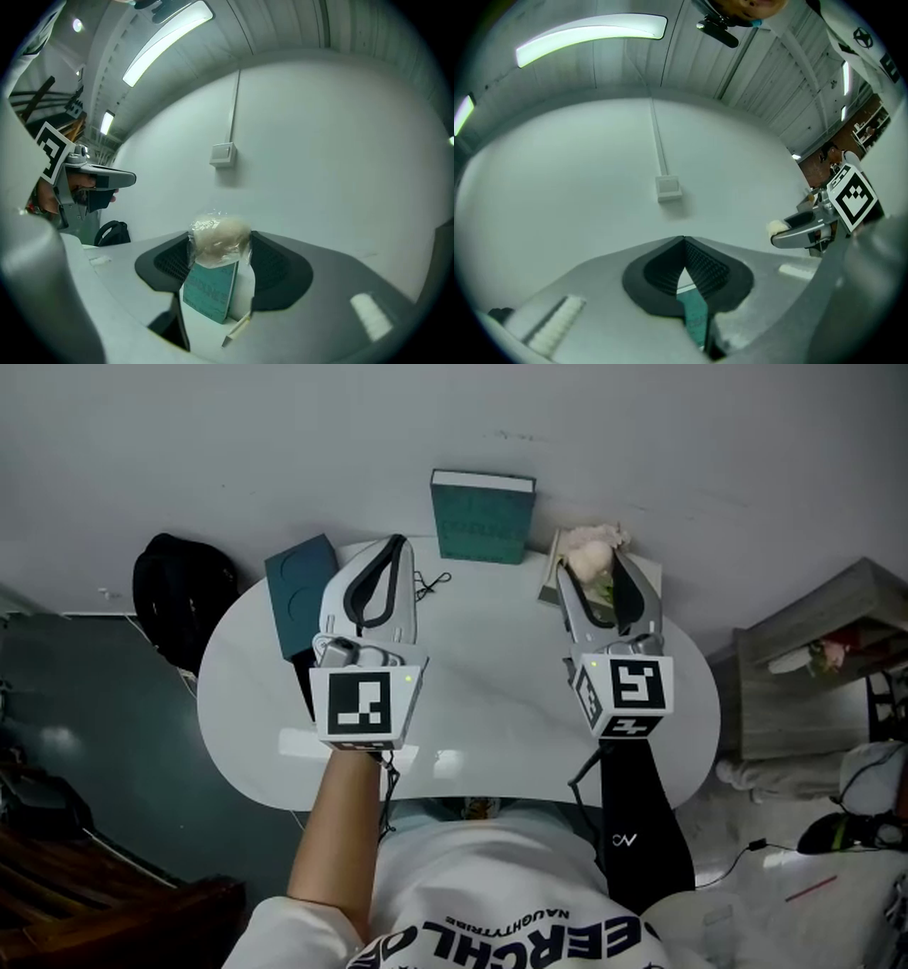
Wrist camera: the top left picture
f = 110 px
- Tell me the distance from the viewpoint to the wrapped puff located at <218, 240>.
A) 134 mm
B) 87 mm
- B) 87 mm
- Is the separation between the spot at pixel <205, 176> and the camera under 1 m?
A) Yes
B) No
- A) Yes
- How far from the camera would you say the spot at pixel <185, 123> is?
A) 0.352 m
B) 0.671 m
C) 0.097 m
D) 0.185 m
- B) 0.671 m
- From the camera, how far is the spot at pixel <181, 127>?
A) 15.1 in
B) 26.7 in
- B) 26.7 in
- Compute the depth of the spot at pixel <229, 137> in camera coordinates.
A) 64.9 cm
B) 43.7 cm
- B) 43.7 cm
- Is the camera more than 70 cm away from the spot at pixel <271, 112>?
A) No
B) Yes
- A) No
